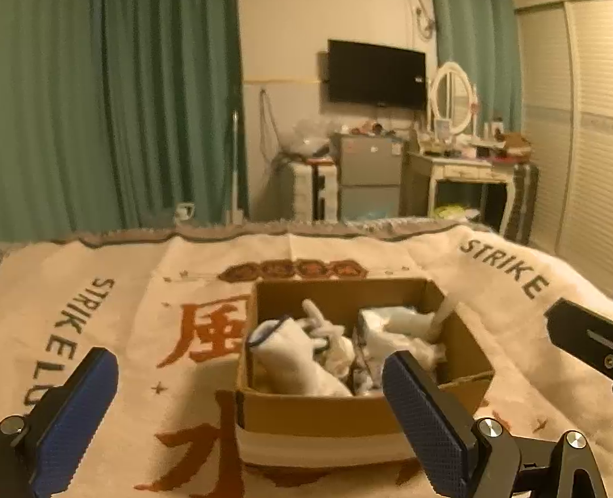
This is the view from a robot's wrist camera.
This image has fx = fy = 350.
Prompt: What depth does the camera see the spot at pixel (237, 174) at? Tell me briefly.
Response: Looks like 228 cm.

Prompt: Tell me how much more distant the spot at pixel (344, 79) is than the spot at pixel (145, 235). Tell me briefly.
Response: 140 cm more distance.

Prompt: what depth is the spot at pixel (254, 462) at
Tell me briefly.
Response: 26 cm or so.

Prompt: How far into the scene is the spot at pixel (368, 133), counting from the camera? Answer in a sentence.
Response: The camera is 204 cm from the spot at pixel (368, 133).

